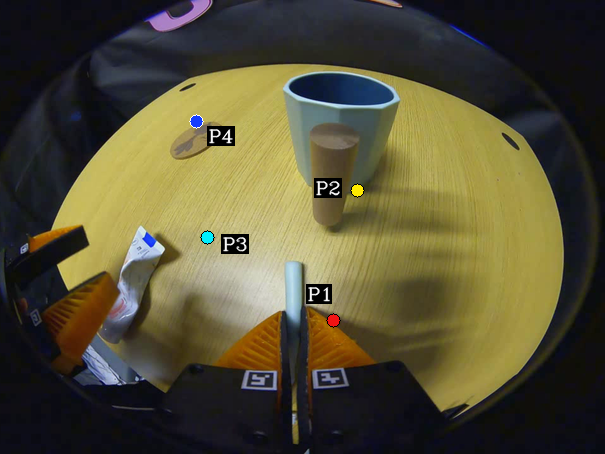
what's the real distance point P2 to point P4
My estimate is 291 millimetres.
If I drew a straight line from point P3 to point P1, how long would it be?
Straight line: 135 millimetres.
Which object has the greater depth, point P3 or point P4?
The more distant is point P4.
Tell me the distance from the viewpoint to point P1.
Estimated at 134 millimetres.
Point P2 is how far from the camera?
About 175 millimetres.
